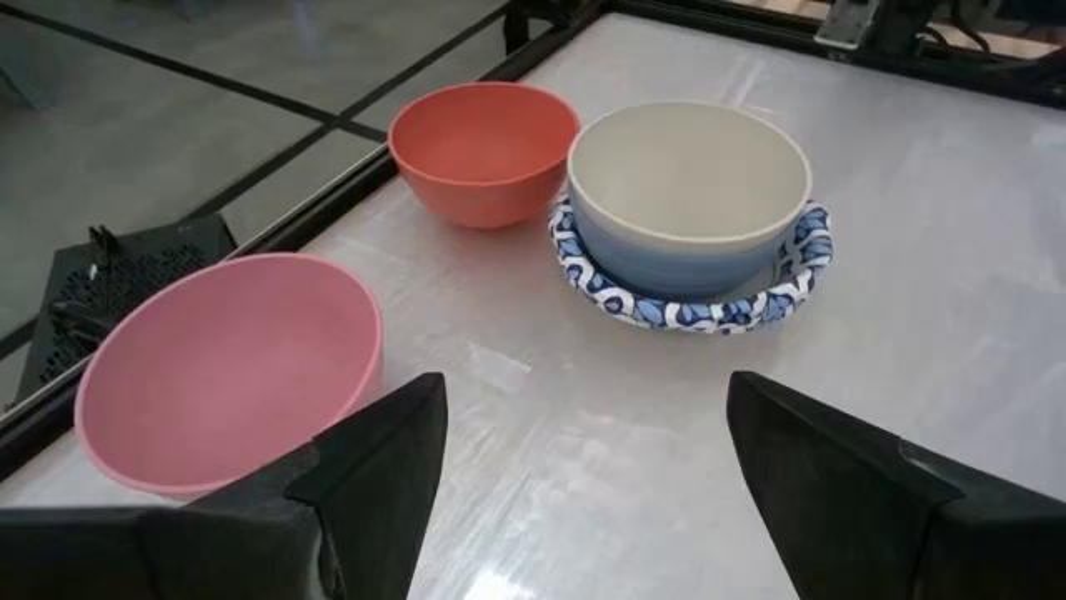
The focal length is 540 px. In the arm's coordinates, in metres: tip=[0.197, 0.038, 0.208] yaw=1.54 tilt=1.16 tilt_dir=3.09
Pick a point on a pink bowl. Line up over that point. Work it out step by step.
Pink bowl: pixel (225, 375)
Spot straight below the gripper: below the image
Offset right in the image ≈ -0.194 m
Offset up in the image ≈ 0.142 m
Image right, in the arm's axes = (cos(yaw), sin(yaw)) = (cos(1.54), sin(1.54)) = (0.031, 1.000)
Image up, in the arm's axes = (-sin(yaw), cos(yaw)) = (-1.000, 0.031)
Move = offset right × image right + offset up × image up = -0.194 × (0.031, 1.000) + 0.142 × (-1.000, 0.031) = (-0.148, -0.190) m
Goal = tip + move = (0.197, 0.038) + (-0.148, -0.190) = (0.049, -0.152) m
Distance to move = √((-0.148)² + (-0.190)²) = 0.241 m
Already lined up (within 0.02 m)? 0.241 ≥ 0.02, so no
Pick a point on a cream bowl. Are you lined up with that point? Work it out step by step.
Cream bowl: pixel (688, 175)
Spot straight below the gripper: below the image
Offset right in the image ≈ 0.107 m
Offset up in the image ≈ 0.291 m
Image right, in the arm's axes = (cos(yaw), sin(yaw)) = (cos(1.54), sin(1.54)) = (0.031, 1.000)
Image up, in the arm's axes = (-sin(yaw), cos(yaw)) = (-1.000, 0.031)
Move = offset right × image right + offset up × image up = 0.107 × (0.031, 1.000) + 0.291 × (-1.000, 0.031) = (-0.288, 0.116) m
Goal = tip + move = (0.197, 0.038) + (-0.288, 0.116) = (-0.091, 0.154) m
Distance to move = √((-0.288)² + 0.116²) = 0.310 m
Lined up (within 0.02 m)? 0.310 ≥ 0.02, so no
